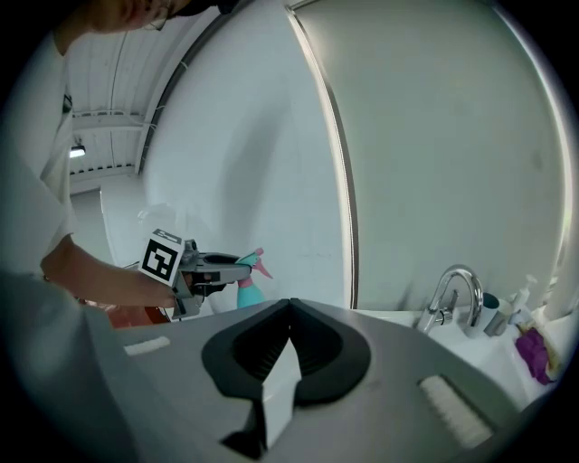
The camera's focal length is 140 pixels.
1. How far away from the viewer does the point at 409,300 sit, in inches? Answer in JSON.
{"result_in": 16.2}
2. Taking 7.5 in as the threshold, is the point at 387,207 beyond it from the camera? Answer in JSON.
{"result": true}
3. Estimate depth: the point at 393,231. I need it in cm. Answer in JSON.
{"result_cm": 40.3}
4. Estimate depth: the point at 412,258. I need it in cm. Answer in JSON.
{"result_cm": 39.2}
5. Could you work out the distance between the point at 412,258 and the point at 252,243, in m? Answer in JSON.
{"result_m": 0.608}
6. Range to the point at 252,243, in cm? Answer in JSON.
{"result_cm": 52.7}
